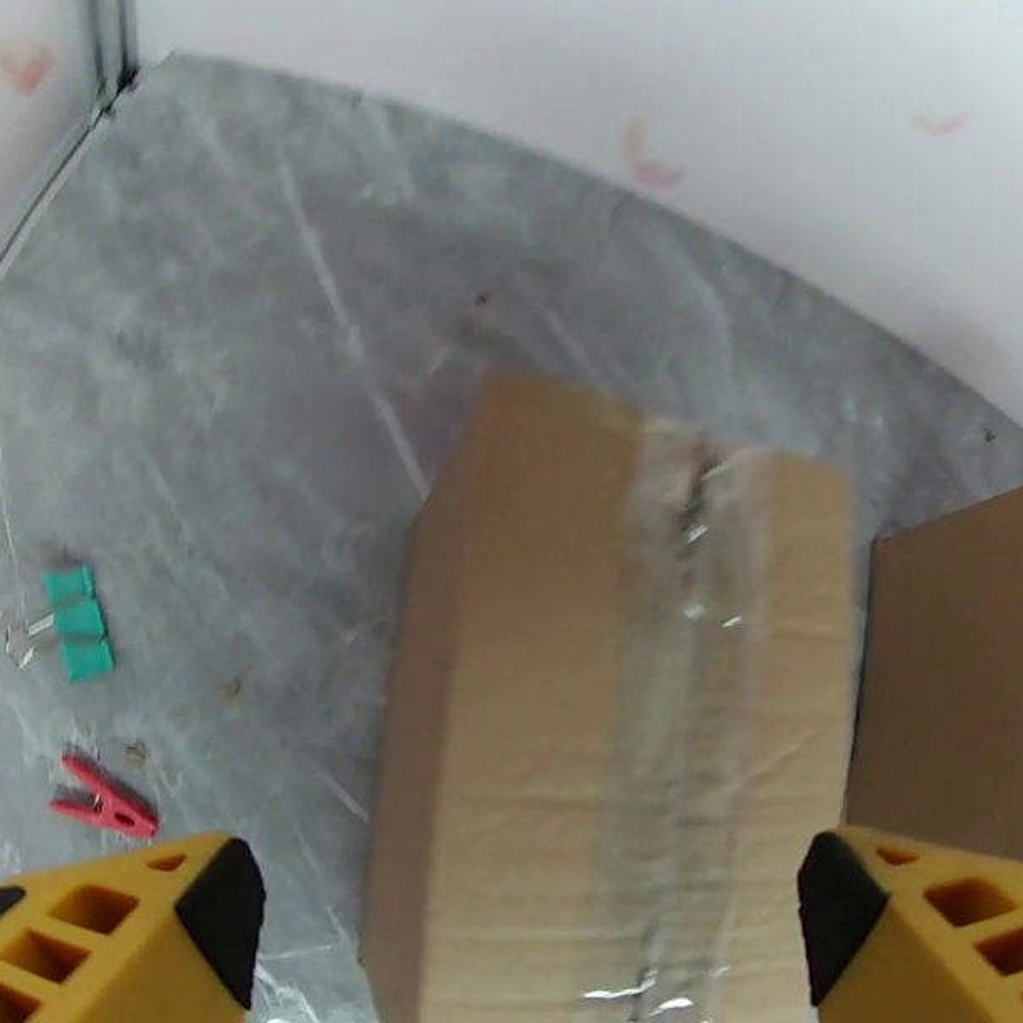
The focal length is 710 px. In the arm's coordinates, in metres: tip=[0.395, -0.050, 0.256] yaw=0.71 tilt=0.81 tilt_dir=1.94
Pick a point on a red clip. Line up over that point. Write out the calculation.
Red clip: at (101, 801)
Spot straight below the gripper: (432, 805)
Offset right in the picture ≈ -0.129 m
Offset up in the picture ≈ -0.030 m
Picture right, in the arm's axes = (cos(yaw), sin(yaw)) = (cos(0.71), sin(0.71)) = (0.758, 0.652)
Picture up, in the arm's axes = (-sin(yaw), cos(yaw)) = (-0.652, 0.758)
Move = offset right × picture right + offset up × picture up = -0.129 × (0.758, 0.652) + (-0.030) × (-0.652, 0.758) = (-0.078, -0.107) m
Target = tip + move = (0.395, -0.050) + (-0.078, -0.107) = (0.317, -0.157) m
Distance to move = √((-0.078)² + (-0.107)²) = 0.132 m
Lined up before moving (within 0.02 m)? 0.132 ≥ 0.02, so no
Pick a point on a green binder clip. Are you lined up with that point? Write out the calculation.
Green binder clip: at (74, 620)
Spot straight below the gripper: (432, 805)
Offset right in the picture ≈ -0.145 m
Offset up in the picture ≈ 0.054 m
Picture right, in the arm's axes = (cos(yaw), sin(yaw)) = (cos(0.71), sin(0.71)) = (0.758, 0.652)
Picture up, in the arm's axes = (-sin(yaw), cos(yaw)) = (-0.652, 0.758)
Move = offset right × picture right + offset up × picture up = -0.145 × (0.758, 0.652) + 0.054 × (-0.652, 0.758) = (-0.145, -0.054) m
Target = tip + move = (0.395, -0.050) + (-0.145, -0.054) = (0.250, -0.104) m
Distance to move = √((-0.145)² + (-0.054)²) = 0.155 m
Lined up (within 0.02 m)? 0.155 ≥ 0.02, so no
